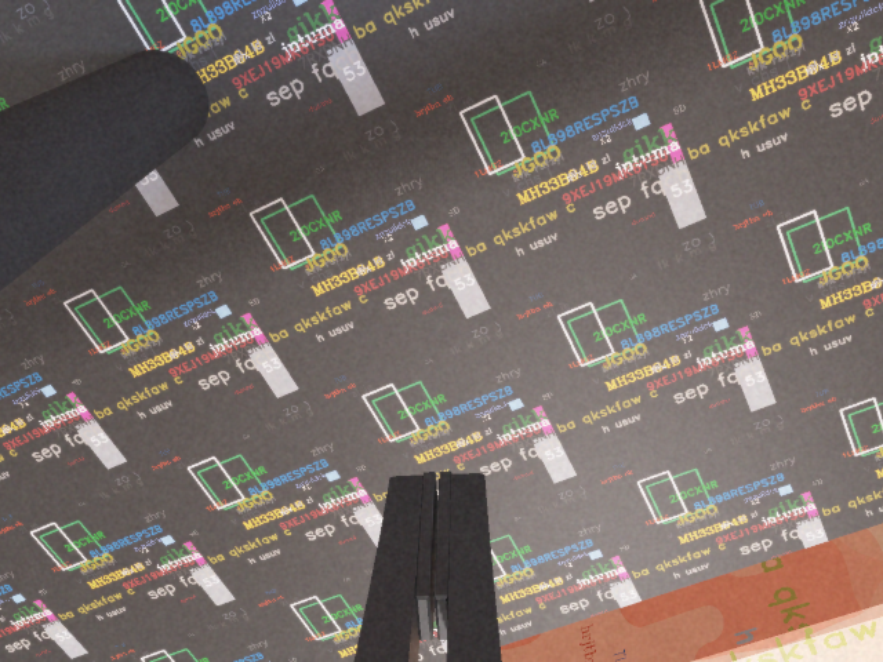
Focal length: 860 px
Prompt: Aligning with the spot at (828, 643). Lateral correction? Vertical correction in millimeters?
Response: Right by 99 mm; down by 62 mm.

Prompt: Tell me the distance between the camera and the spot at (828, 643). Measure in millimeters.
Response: 220 mm.

